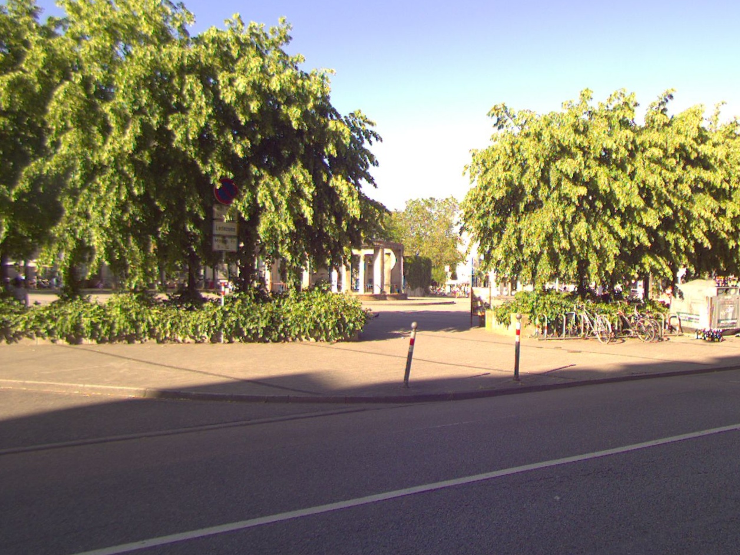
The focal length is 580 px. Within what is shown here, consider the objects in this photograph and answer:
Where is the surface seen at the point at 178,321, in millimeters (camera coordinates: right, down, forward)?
(-4300, 971, 13827)

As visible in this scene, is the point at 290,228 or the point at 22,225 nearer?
the point at 22,225

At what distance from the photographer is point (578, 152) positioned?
15012 mm

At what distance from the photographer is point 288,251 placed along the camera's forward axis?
14.5 metres

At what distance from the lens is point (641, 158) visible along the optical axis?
16.0 metres

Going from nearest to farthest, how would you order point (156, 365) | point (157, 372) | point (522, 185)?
point (157, 372) < point (156, 365) < point (522, 185)

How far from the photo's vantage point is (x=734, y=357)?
11.6 m

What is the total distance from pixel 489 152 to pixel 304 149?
5803 millimetres

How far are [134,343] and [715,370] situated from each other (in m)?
11.9

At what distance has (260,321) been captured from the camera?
14.0m

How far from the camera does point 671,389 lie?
819cm

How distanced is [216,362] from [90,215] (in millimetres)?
4429

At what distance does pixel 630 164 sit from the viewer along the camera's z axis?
51.4 feet

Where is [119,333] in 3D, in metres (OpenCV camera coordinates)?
(-5.54, 1.20, 13.78)

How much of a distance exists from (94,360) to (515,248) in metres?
10.6

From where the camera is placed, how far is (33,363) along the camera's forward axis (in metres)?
10.3

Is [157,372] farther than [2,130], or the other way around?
[2,130]

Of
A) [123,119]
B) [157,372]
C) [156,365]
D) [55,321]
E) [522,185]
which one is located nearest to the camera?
[157,372]

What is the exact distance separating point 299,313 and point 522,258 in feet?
21.5

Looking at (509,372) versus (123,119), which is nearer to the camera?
(509,372)

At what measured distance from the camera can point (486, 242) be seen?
17.0m

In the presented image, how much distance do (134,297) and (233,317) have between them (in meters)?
2.33

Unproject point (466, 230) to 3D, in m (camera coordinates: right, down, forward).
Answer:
(2.75, -1.28, 16.27)
